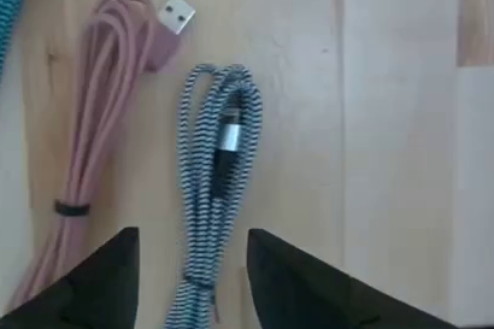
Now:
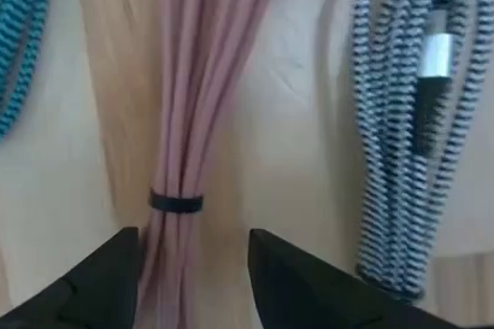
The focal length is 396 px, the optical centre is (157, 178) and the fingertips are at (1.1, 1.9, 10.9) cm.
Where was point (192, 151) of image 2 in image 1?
[86, 176]
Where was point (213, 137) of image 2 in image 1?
[99, 166]
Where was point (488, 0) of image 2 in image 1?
[256, 108]
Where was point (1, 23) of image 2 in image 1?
out of view
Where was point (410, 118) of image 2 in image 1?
[209, 174]
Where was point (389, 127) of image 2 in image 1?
[196, 178]
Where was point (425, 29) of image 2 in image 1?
[221, 121]
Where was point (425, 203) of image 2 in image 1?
[218, 227]
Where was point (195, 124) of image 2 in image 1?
[89, 158]
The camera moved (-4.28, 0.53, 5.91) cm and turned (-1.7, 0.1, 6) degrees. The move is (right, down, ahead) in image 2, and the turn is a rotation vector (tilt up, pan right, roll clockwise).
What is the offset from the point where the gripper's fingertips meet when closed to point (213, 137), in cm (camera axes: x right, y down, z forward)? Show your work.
Same point in image 1: (99, 166)
Lens distortion: small
With the camera's turn undone = (99, 166) rotated by (1.7, -0.1, -6) degrees = (97, 160)
Shift in x = 97 - 213 = -116 px
Pixels from centre = 97 - 157 = -60 px
Depth = (focal length × move right - pixels from centre × move ahead) / shift = (396 × (-4.28) - (-60) × 5.91) / (-116) = (-1694.88 - (-354.6)) / (-116) = -1340.28 / (-116) = 11.6 cm
Right of the camera = (x - centre x) × depth / focal length = (213 - 157) × 11.6 / 396 = 1.6 cm
Down from the camera = (y - centre y) × depth / focal length = (137 - 178) × 11.6 / 396 = -1.2 cm
Offset = (right, down, depth) - fingertips = (1.6, -1.2, 11.6) - (1.1, 1.9, 10.9) = (0.5, -3.1, 0.7) cm
Would the fingertips close on that exact spot? no
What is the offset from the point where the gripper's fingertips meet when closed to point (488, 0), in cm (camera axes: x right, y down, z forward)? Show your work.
Same point in image 1: (256, 108)
Lens distortion: small
With the camera's turn undone = (256, 108) rotated by (1.7, -0.1, -6) degrees = (247, 86)
Shift in x = 247 - 488 = -241 px
Pixels from centre = 247 - 157 = 90 px
Depth = (focal length × move right - pixels from centre × move ahead) / shift = (396 × (-4.28) - 90 × 5.91) / (-241) = (-1694.88 - 531.9) / (-241) = -2226.78 / (-241) = 9.2 cm
Right of the camera = (x - centre x) × depth / focal length = (488 - 157) × 9.2 / 396 = 7.7 cm
Down from the camera = (y - centre y) × depth / focal length = (0 - 178) × 9.2 / 396 = -4.1 cm
Offset = (right, down, depth) - fingertips = (7.7, -4.1, 9.2) - (1.1, 1.9, 10.9) = (6.6, -6.0, -1.7) cm
Would the fingertips close on that exact spot? no
